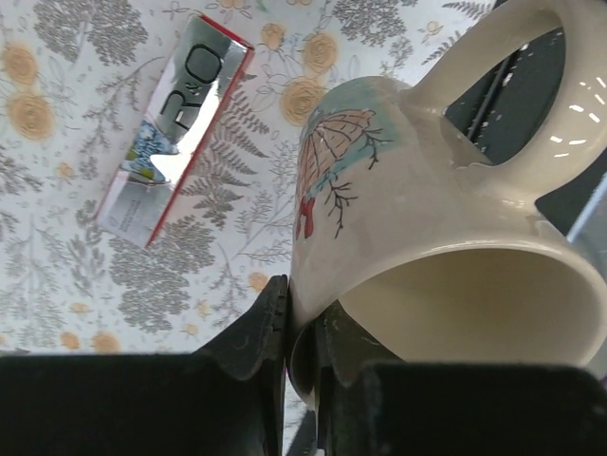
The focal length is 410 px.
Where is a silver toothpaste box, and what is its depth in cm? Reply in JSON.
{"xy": [212, 54], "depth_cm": 29.1}
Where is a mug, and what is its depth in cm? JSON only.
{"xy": [428, 246], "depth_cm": 9.3}
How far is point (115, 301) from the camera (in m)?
0.417
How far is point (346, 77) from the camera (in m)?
0.334
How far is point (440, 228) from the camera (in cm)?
9.6
